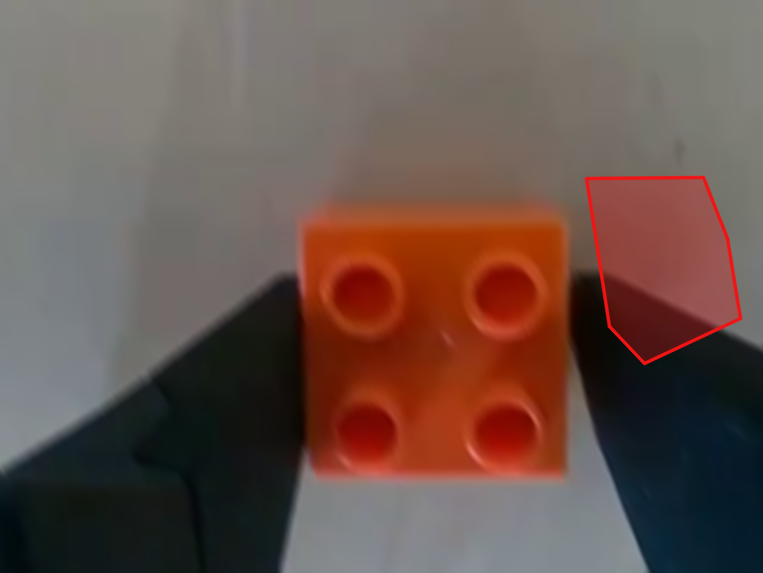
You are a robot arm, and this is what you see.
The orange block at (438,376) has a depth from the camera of 9 centimeters.
